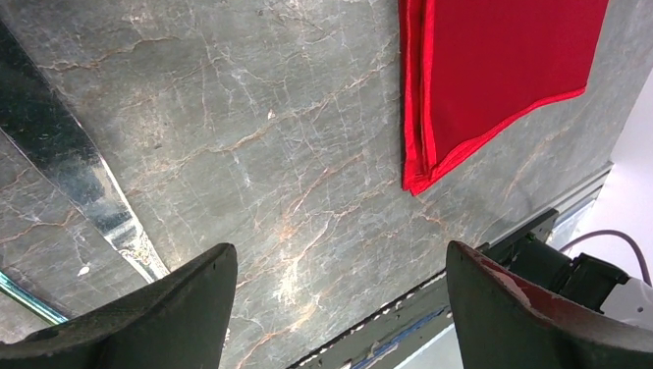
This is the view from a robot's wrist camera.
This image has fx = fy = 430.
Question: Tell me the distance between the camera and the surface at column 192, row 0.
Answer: 16.0 centimeters

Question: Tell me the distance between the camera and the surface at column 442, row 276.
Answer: 44.1 centimeters

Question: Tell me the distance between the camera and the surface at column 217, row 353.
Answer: 12.6 centimeters

